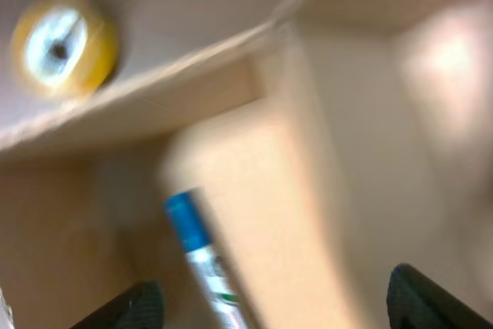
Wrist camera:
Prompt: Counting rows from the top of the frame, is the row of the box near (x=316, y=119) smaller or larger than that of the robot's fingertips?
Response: Smaller

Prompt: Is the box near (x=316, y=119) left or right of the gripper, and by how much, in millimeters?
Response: Right 32 mm

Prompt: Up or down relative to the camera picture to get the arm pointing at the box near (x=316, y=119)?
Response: Up

